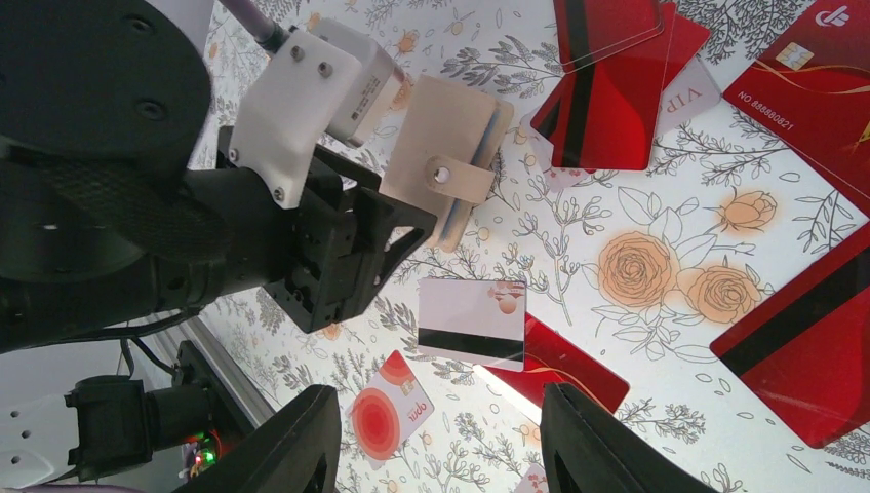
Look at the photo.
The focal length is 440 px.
which way to slide the red card located at (801, 89) so it lines up with the gripper, left or right in the photo?
a) right b) left
=> b) left
To reach the red card located at (801, 89), which is stationary, would the card holder located at (439, 177) move closer to the camera or farther from the camera?
a) closer b) farther
=> a) closer
To drag the card holder located at (439, 177) across to the red card located at (801, 89), does it go up or down in the image?
a) up b) down
=> a) up
To end up at the card holder located at (439, 177), should the red card located at (801, 89) be nudged left or right?
a) left b) right
=> a) left
